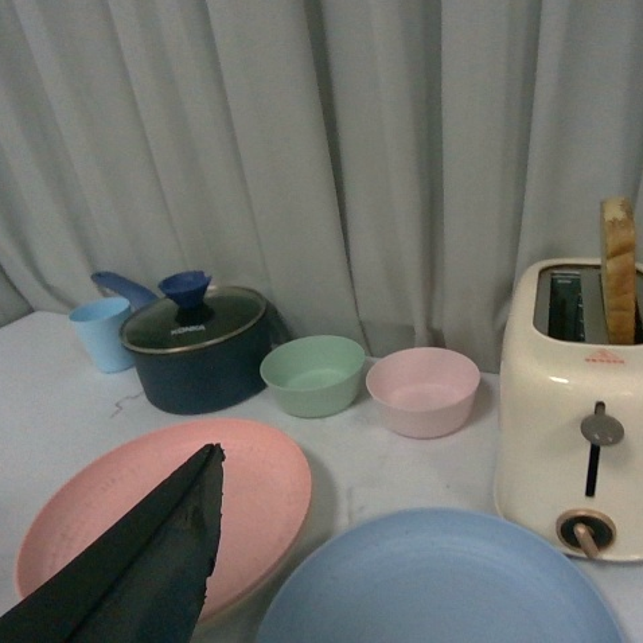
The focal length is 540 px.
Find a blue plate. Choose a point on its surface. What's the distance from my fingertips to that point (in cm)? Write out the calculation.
Where the fingertips would meet: at (419, 447), depth ≈ 10.0 cm
Blue plate: at (423, 575), depth ≈ 39.6 cm
Forward = object depth − fingertip depth = 39.6 − 10.0 = 29.6 cm
Right of the fingertips ≈ 2.6 cm
Down from the fingertips ≈ 16.2 cm
Total distance = √(forward² + right² + down²) = √(29.6² + 2.6² + 16.2²) = 33.8 cm
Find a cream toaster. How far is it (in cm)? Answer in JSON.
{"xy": [589, 406], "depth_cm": 33.4}
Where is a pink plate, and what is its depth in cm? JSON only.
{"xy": [267, 474], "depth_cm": 49.9}
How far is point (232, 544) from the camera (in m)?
0.437
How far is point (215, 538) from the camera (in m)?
0.098
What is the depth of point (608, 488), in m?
0.357
